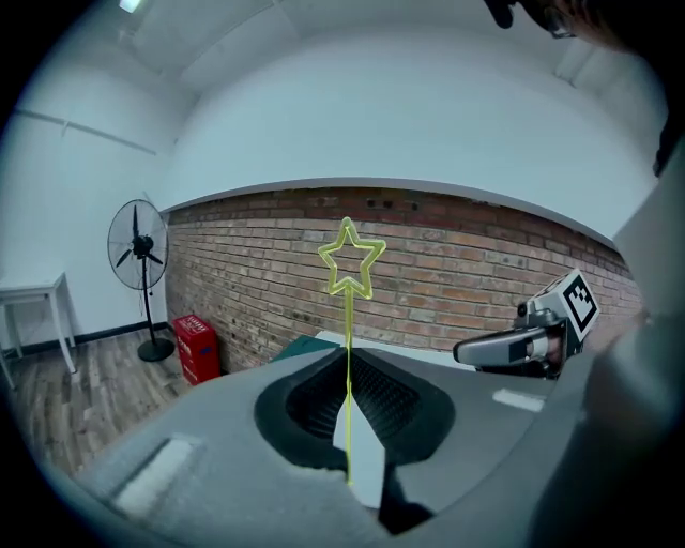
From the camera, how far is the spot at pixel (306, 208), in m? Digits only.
0.769
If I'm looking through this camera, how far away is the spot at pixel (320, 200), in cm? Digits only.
74.8
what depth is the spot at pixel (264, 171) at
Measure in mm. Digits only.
672
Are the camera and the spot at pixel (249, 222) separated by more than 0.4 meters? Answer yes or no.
Yes.
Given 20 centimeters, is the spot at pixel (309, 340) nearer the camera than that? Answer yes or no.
No.
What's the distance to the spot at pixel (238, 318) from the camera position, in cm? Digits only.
92.7
